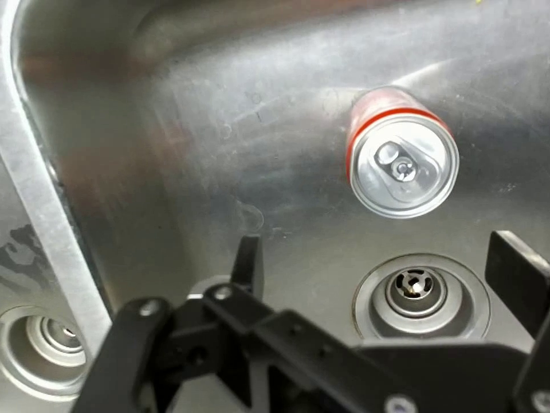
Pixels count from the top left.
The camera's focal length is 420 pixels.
* **measured depth of the spot at pixel x=2, y=182:** 36.5 cm
* **the spot at pixel x=73, y=371 behind the spot at pixel x=387, y=125 (depth):** 24.6 cm
* **estimated depth of the spot at pixel x=47, y=31:** 20.2 cm
* **true distance the spot at pixel x=387, y=125 to the spot at pixel x=196, y=73:** 16.3 cm
* **the spot at pixel x=309, y=89 depth estimate:** 29.7 cm
* **the spot at pixel x=196, y=73 depth estimate:** 30.6 cm
* **the spot at pixel x=517, y=102 depth estimate:** 27.6 cm
* **point-to-point distance the spot at pixel x=2, y=182–the spot at pixel x=517, y=102:** 40.5 cm
